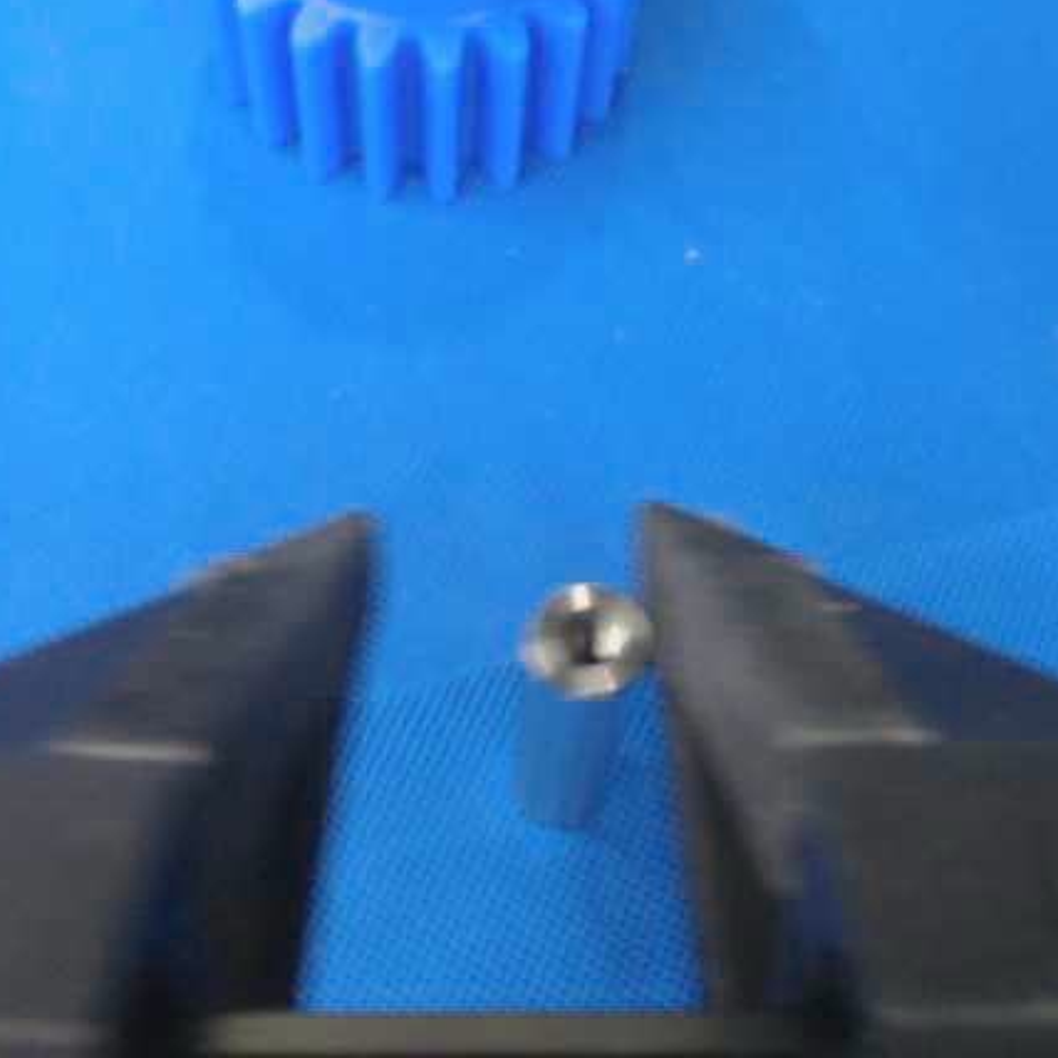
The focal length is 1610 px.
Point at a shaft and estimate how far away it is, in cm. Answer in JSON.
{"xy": [581, 699], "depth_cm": 15.2}
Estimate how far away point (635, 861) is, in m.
0.192
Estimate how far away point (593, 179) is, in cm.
24.0
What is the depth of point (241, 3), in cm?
21.5
